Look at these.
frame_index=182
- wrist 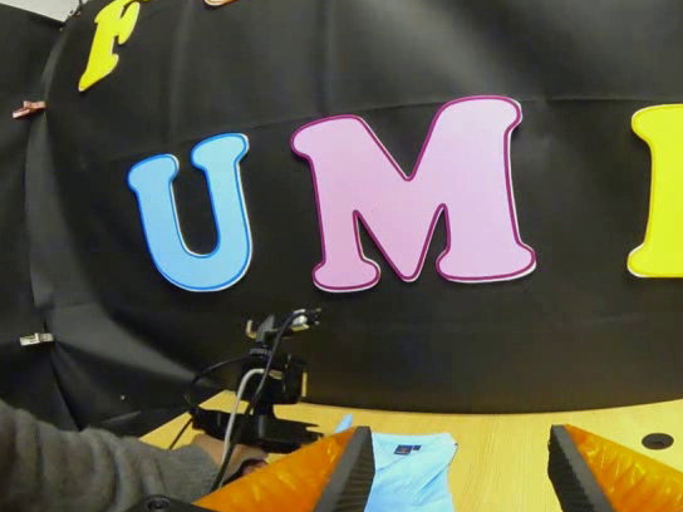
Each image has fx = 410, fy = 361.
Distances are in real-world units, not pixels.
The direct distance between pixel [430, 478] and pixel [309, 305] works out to 0.384 metres.
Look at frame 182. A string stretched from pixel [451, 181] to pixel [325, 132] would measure 0.212 metres.
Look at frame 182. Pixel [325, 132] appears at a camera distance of 0.593 metres.
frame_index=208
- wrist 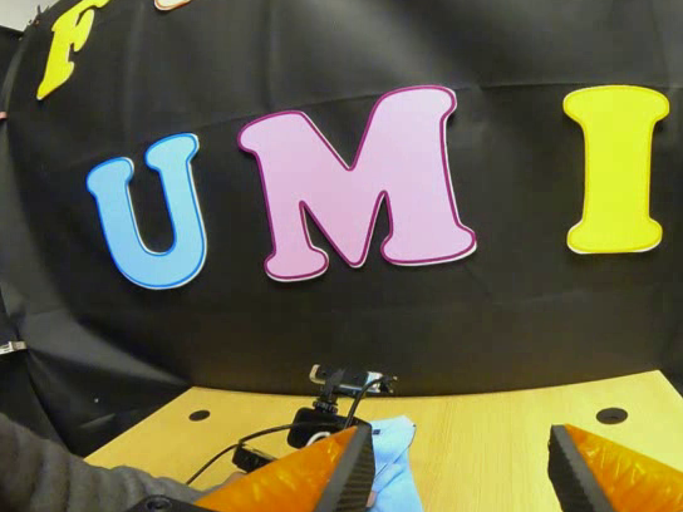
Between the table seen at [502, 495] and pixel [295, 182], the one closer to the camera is the table seen at [502, 495].
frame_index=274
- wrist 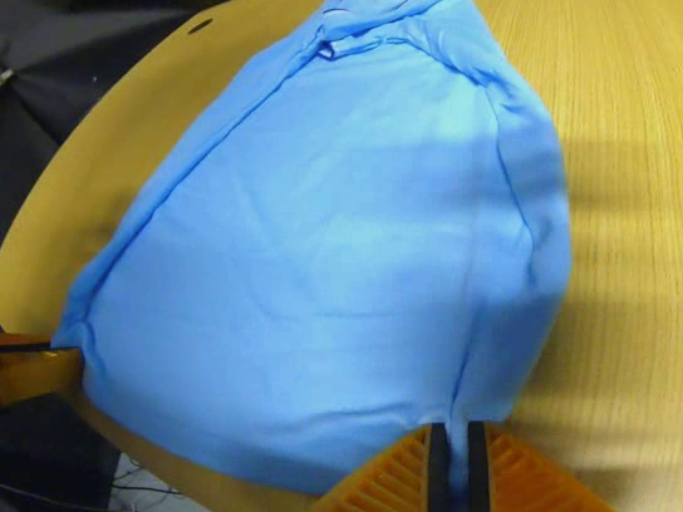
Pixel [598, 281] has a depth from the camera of 0.139 metres.
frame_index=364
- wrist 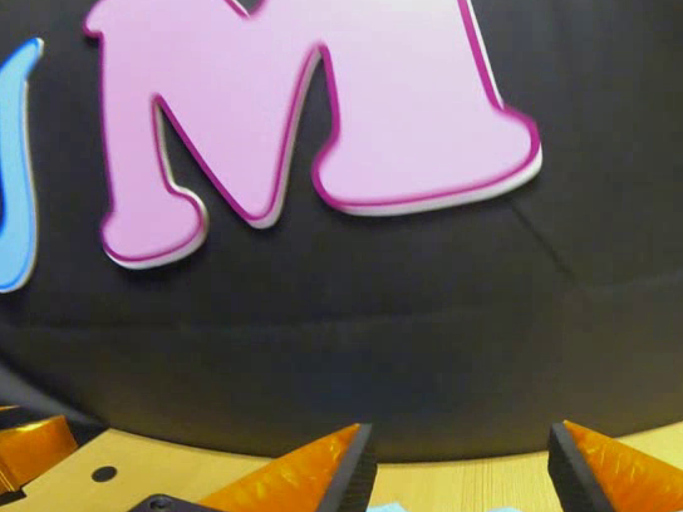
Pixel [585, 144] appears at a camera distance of 0.217 metres.
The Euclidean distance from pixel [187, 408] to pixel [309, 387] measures 0.196 metres.
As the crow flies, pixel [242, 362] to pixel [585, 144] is 0.353 metres.
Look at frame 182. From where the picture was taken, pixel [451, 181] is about 0.547 metres away.
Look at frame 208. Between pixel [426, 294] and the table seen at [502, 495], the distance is 0.377 metres.
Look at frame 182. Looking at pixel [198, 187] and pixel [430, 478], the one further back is pixel [198, 187].
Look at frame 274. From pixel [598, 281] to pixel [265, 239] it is 0.172 metres.
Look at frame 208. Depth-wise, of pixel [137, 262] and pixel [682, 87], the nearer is pixel [682, 87].
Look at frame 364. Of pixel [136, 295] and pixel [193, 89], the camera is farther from pixel [136, 295].
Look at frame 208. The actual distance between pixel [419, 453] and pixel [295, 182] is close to 0.525 metres.
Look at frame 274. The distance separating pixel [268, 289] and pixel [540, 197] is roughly 0.144 metres.
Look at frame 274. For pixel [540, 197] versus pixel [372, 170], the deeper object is pixel [372, 170].
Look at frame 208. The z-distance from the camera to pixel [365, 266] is 0.651 metres.
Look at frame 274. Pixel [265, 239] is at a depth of 0.225 metres.
